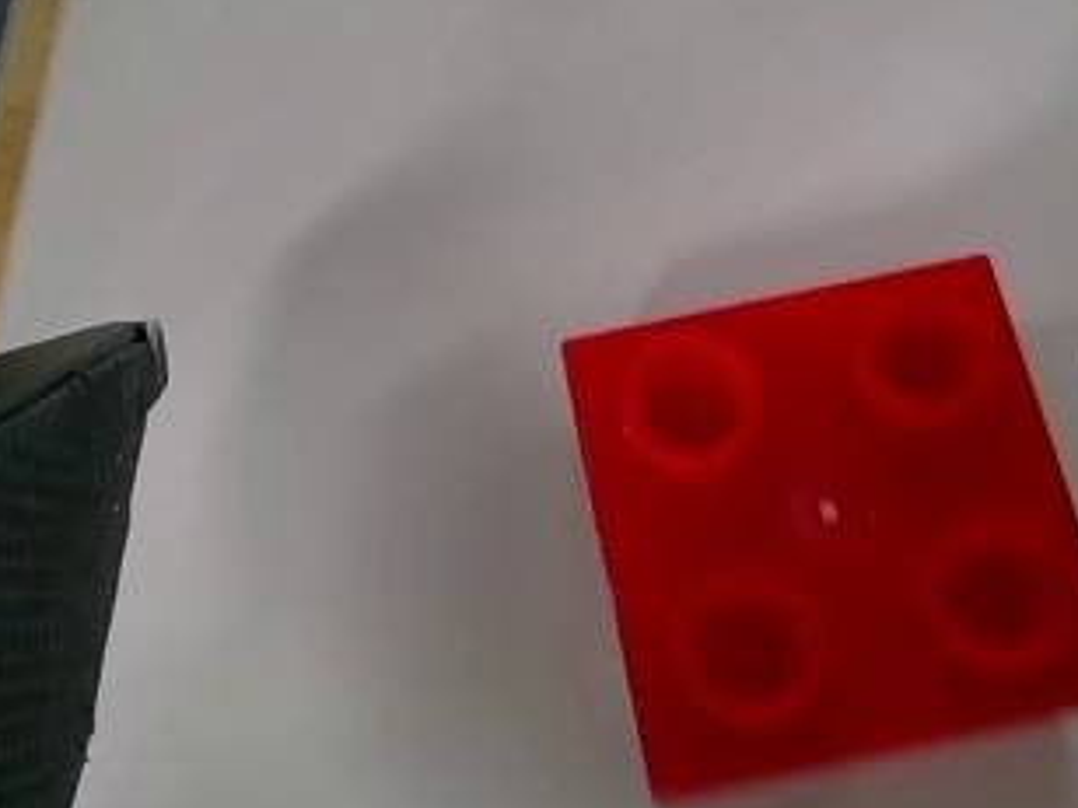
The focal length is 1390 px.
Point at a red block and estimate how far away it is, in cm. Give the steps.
Location: (848, 564)
Endpoints: (798, 295), (893, 747)
Size in the image = √((893 - 798)² + (747 - 295)²) = 462 px
Physical size ≈ 3.1 cm
Depth = focal length × physical size / size in the image = 1390 × 3.1 / 462 = 9.3 cm
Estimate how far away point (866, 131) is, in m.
0.127
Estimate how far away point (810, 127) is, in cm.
12.7
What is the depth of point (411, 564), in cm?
11.1
